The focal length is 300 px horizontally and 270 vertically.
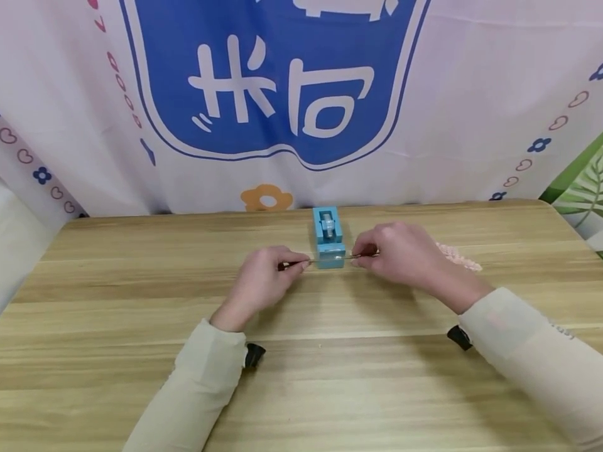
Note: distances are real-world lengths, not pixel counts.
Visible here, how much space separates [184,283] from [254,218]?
19.5cm

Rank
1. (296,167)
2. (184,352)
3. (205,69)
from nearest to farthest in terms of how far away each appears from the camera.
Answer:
(184,352), (205,69), (296,167)

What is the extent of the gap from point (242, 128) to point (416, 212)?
0.39 meters

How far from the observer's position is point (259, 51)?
399 mm

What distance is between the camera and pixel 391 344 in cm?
43.5

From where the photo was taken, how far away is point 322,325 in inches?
17.76

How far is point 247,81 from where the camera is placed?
0.42m

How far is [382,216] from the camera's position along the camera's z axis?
0.62 metres

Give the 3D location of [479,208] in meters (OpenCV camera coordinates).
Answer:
(0.367, -0.041, 0.634)

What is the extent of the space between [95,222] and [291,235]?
409 mm

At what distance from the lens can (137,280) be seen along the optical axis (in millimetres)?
506

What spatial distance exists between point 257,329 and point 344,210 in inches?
12.46

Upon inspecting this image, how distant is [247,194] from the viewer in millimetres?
591

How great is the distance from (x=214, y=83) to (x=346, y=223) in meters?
0.36

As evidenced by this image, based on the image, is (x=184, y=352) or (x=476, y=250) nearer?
(x=184, y=352)

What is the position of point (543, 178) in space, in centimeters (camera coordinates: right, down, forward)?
(47.4, -10.2, 60.4)

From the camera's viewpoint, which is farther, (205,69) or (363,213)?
(363,213)

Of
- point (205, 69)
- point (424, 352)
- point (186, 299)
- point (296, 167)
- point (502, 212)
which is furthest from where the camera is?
point (502, 212)

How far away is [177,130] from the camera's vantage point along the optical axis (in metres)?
0.46

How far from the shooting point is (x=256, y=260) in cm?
39.0

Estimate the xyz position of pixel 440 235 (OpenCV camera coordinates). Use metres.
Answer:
(0.266, 0.020, 0.588)

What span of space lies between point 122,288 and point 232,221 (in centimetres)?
23.1
